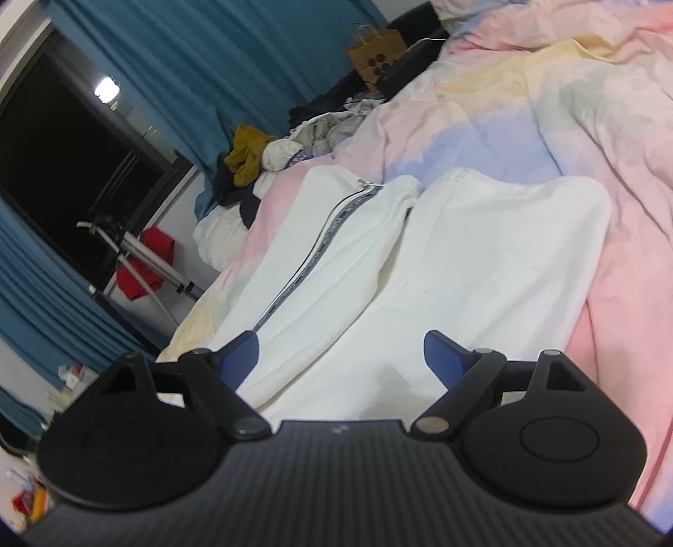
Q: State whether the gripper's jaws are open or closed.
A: The gripper's jaws are open.
Q: Which of these two is further from the camera: the point at [396, 147], the point at [149, 273]?
A: The point at [149, 273].
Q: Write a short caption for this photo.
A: Gripper over a white garment on a bed
Q: Which of the two, the pastel bedspread at [547, 139] or the paper bag at [374, 51], is further from the camera?
A: The paper bag.
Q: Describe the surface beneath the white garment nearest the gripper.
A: It is lying on a pastel, multicoloured bedspread.
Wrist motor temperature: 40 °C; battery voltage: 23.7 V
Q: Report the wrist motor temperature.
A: 40 °C
